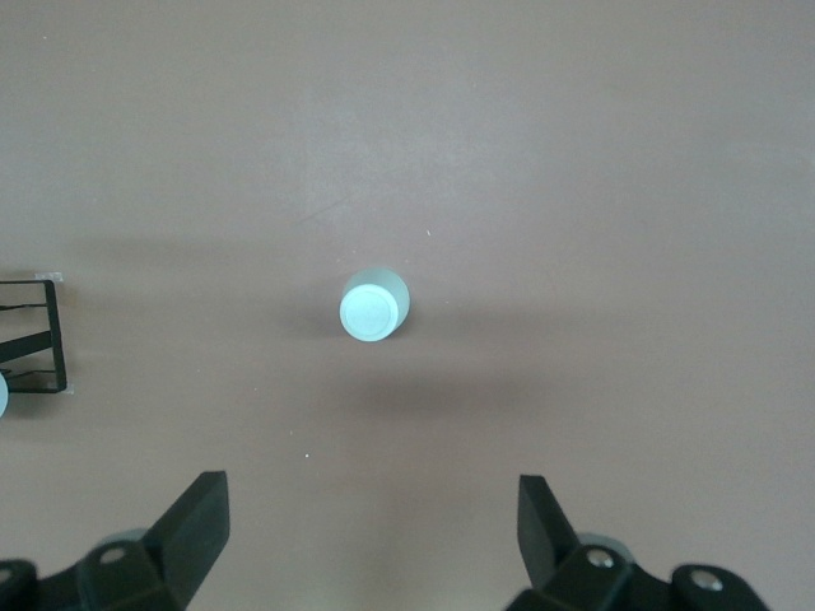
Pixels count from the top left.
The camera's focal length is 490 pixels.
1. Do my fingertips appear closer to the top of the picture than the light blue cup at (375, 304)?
no
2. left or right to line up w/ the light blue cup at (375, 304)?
left
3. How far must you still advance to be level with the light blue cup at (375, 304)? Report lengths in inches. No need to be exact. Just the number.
12
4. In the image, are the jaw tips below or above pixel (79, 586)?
above
